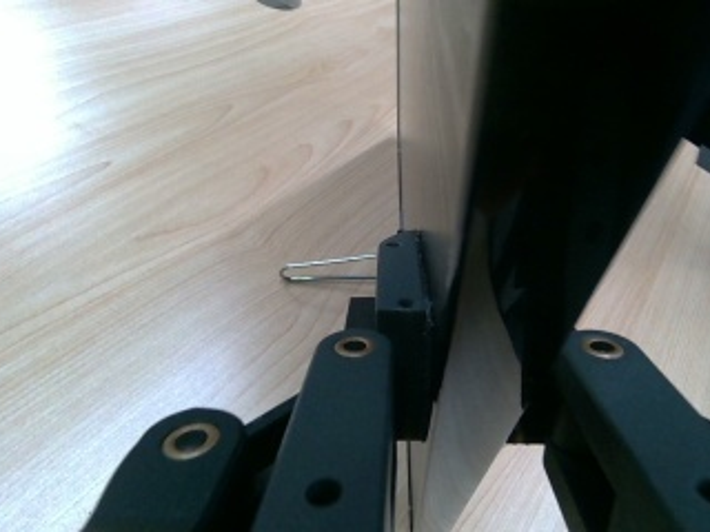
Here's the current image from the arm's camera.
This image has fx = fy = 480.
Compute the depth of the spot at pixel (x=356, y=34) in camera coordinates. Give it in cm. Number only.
46.7

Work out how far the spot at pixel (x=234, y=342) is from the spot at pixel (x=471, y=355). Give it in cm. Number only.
20.9

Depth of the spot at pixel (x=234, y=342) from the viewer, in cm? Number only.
26.1

